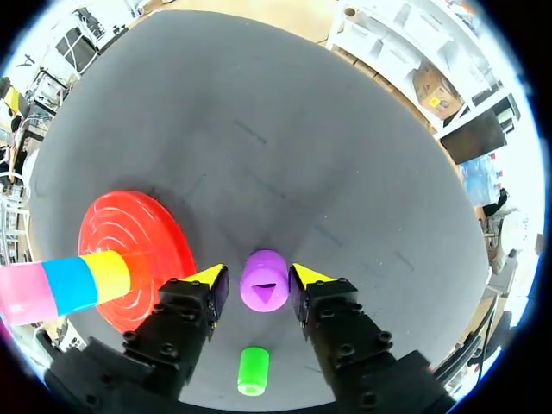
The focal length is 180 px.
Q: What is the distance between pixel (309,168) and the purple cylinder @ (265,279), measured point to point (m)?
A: Roughly 0.11 metres in a straight line.
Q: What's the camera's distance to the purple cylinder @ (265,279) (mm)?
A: About 102 millimetres.
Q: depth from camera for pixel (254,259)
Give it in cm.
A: It's roughly 12 centimetres from the lens.
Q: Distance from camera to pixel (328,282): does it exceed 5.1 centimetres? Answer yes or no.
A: Yes
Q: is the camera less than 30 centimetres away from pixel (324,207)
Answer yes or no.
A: Yes
